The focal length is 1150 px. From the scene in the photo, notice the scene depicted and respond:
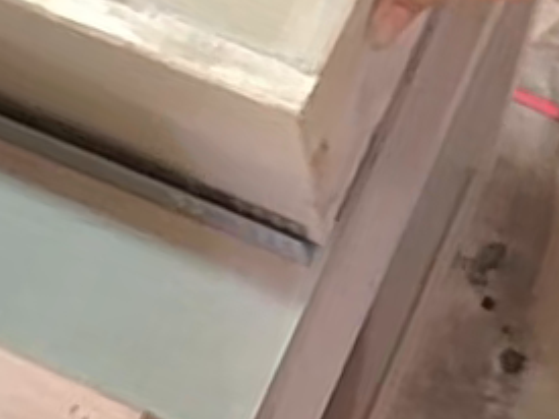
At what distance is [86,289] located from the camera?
0.575 metres

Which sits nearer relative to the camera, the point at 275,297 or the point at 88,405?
the point at 88,405

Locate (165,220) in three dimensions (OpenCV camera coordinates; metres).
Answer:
(-0.055, 0.005, 0.576)

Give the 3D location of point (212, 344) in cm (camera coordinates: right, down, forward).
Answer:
(-3.2, 6.4, 56.2)

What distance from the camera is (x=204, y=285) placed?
56.9cm

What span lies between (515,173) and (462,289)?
180 mm

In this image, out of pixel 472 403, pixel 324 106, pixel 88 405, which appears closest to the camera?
pixel 88 405

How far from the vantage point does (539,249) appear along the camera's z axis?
1582 millimetres

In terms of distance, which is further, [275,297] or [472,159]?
[472,159]

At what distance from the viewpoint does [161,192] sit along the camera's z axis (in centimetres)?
57.8

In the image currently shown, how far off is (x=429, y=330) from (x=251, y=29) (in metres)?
1.053

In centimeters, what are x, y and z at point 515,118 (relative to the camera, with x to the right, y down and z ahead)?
(33.4, -12.8, 161.1)

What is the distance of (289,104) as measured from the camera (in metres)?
0.378

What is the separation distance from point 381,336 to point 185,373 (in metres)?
1.010

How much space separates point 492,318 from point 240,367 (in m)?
1.055

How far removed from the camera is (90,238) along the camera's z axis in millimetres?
579

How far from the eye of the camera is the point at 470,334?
5.118 ft

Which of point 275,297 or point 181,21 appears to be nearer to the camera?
point 181,21

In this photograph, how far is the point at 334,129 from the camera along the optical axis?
1.580ft

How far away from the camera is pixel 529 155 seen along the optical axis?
160.1 centimetres

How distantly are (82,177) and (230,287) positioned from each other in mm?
92

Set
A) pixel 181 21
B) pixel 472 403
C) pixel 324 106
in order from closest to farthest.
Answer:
pixel 181 21
pixel 324 106
pixel 472 403

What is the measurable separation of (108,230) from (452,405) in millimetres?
1035
